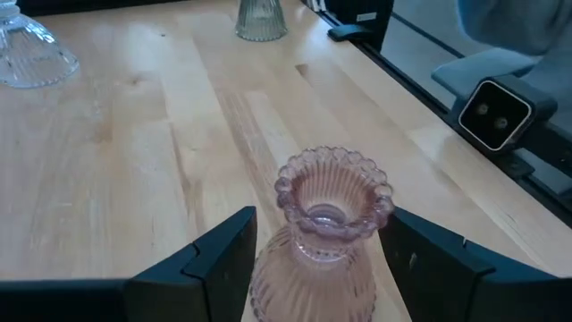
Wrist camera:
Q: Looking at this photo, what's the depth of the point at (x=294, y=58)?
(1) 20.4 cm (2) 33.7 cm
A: (2) 33.7 cm
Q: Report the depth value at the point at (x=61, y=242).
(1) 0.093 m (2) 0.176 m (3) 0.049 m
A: (2) 0.176 m
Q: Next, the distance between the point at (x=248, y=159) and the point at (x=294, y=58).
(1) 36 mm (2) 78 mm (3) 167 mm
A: (3) 167 mm
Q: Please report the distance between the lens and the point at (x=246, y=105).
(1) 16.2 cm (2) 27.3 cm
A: (2) 27.3 cm
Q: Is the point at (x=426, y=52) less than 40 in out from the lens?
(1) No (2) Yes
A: (1) No
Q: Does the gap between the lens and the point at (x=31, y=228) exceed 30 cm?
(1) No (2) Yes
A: (1) No
